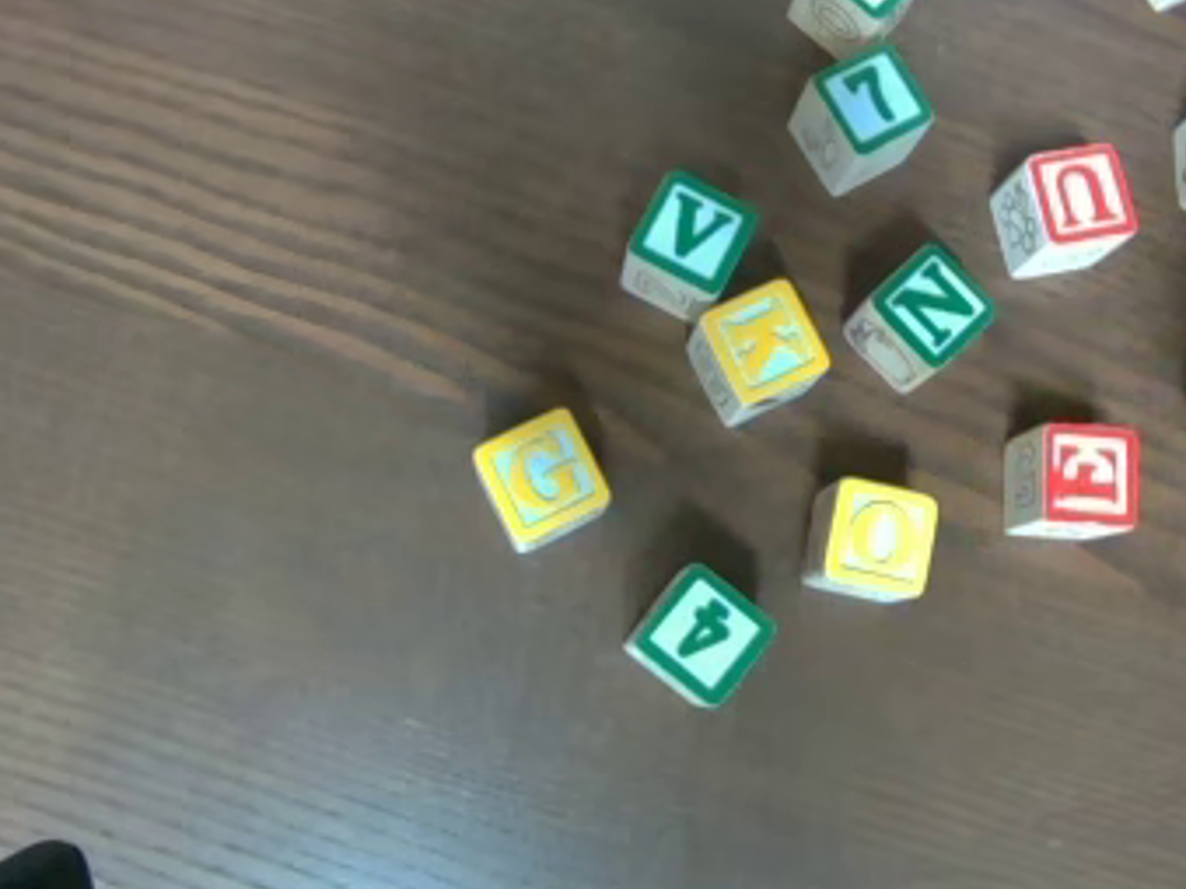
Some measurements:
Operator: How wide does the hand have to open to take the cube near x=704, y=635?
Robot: It measures about 3.1 cm.
